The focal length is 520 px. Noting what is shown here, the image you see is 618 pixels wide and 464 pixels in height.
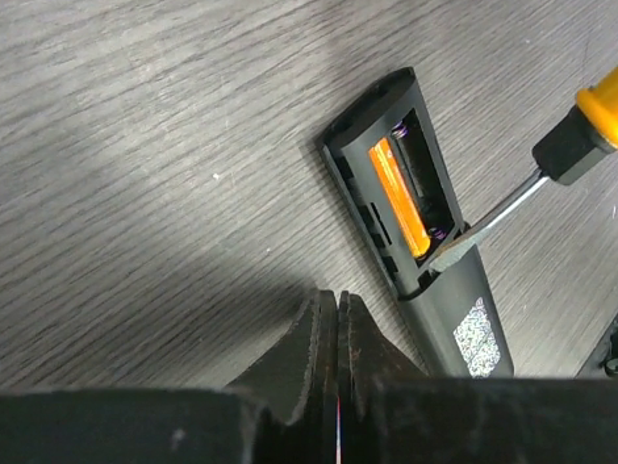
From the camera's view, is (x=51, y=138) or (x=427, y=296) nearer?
(x=51, y=138)

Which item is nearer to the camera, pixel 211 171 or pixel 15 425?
pixel 15 425

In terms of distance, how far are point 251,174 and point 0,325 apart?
0.061 metres

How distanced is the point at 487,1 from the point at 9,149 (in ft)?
0.507

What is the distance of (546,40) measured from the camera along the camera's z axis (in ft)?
0.680

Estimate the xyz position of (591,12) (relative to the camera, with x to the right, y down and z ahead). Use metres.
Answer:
(0.130, -0.101, 0.228)

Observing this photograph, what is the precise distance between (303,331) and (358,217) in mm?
52

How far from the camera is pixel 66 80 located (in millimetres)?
98

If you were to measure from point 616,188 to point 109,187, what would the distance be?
0.299 m

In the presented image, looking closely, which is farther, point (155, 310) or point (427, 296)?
point (427, 296)

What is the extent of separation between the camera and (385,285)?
172 millimetres

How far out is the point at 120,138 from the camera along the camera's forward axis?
0.350ft

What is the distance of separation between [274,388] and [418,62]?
4.68 inches

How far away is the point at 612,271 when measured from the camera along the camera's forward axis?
33.2 cm

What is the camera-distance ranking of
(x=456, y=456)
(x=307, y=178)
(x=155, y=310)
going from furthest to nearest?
(x=307, y=178), (x=155, y=310), (x=456, y=456)

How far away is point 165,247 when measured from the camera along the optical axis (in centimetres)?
11.8

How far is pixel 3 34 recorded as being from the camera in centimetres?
9.0

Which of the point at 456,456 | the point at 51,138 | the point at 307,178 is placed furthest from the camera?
the point at 307,178

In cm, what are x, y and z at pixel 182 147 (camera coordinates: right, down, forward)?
(-2.8, -1.8, 11.6)

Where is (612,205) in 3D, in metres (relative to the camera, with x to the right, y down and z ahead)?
(0.187, -0.016, 0.304)

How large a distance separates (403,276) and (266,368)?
0.082 metres

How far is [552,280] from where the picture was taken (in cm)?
26.8

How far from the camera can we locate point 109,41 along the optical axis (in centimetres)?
10.1
